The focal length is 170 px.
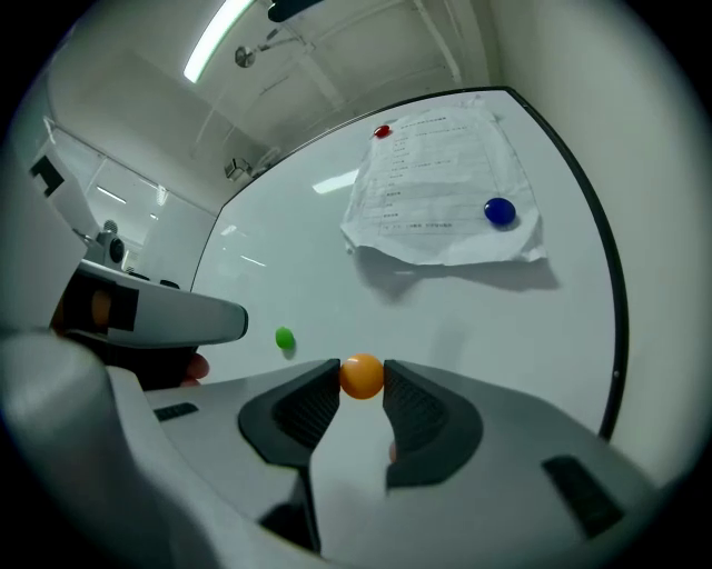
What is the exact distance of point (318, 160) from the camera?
0.312 meters

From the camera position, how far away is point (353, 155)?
25.7cm

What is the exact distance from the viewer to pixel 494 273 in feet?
0.386

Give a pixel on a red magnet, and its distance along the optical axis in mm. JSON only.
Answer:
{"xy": [383, 130], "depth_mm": 234}

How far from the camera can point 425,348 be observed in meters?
0.129

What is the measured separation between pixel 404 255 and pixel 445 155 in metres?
0.153

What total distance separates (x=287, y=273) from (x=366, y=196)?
158 millimetres

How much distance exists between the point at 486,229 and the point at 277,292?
0.272 meters

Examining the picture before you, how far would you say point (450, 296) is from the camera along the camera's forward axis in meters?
0.131

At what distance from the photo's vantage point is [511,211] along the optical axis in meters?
0.113

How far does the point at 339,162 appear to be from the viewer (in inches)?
10.57

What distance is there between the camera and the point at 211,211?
200.2 centimetres

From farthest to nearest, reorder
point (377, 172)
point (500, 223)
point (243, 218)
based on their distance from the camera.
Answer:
point (243, 218) → point (377, 172) → point (500, 223)

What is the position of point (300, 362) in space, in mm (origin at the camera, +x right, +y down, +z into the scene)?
(-70, 97, 183)

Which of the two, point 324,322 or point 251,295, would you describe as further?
point 251,295

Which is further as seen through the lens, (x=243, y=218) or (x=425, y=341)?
(x=243, y=218)

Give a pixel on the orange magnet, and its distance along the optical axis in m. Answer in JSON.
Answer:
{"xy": [362, 376], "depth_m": 0.103}

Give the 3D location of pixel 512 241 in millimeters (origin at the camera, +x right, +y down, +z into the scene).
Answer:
(127, -34, 110)

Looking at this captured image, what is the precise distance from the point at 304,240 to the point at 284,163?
1.216ft
